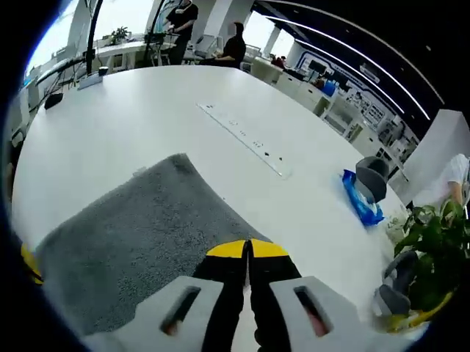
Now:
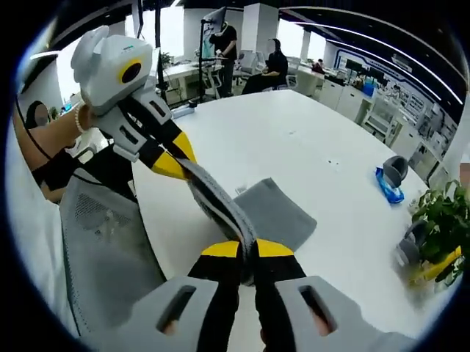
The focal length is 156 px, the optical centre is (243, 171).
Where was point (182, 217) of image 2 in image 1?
out of view
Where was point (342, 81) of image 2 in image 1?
[302, 77]
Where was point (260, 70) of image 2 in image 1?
[215, 55]
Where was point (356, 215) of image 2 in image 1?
[312, 261]
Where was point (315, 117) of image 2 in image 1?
[258, 96]
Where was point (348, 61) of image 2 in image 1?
[312, 62]
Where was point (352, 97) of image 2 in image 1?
[309, 93]
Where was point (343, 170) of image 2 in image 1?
[290, 170]
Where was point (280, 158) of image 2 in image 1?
[171, 141]
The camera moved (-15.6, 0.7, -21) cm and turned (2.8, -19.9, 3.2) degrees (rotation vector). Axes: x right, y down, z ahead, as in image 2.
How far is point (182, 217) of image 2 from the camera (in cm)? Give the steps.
In image 1: out of view, so can't triangulate
Depth by eye ≈ 32.8 cm
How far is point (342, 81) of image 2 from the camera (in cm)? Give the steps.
In image 1: (302, 77)
Lens distortion: too large to triangulate
Depth by eye ≈ 198.9 cm
